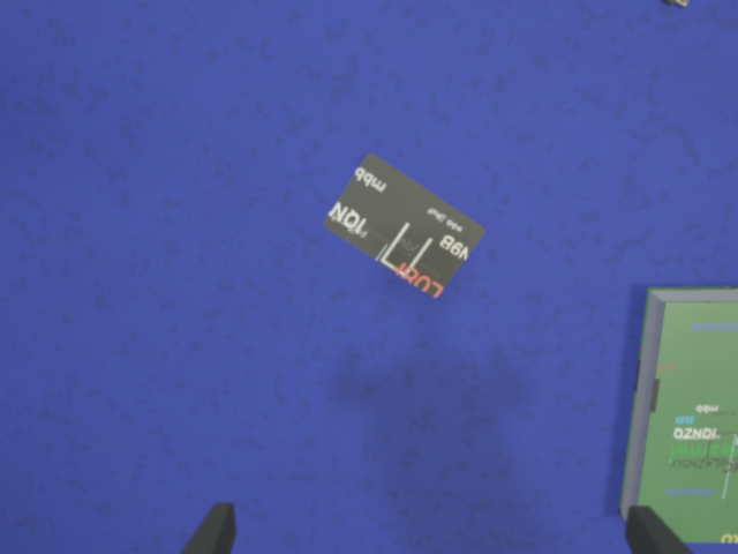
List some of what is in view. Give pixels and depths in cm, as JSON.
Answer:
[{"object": "book", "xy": [686, 413], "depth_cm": 38.6}, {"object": "card", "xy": [403, 225], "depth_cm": 38.1}]

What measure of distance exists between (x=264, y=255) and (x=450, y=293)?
0.119 metres

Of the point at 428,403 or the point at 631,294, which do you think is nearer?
the point at 631,294

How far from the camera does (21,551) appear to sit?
47.1cm

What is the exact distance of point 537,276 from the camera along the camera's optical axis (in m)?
0.389

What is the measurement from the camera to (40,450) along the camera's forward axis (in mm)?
442

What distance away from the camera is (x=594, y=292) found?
392 millimetres

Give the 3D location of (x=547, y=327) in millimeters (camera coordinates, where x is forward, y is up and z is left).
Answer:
(400, -32, -114)

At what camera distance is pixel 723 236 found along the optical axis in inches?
14.87

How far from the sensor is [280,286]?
397 millimetres

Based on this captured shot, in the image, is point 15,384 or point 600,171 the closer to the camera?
point 600,171

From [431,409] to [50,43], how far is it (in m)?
0.322

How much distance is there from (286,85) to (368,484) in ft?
0.898

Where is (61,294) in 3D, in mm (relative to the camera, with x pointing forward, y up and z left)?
(403, -12, 199)

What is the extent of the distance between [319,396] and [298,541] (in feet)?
0.402

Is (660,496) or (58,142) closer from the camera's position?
(58,142)

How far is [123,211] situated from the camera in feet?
1.262

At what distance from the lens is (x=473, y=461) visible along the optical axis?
1.422ft
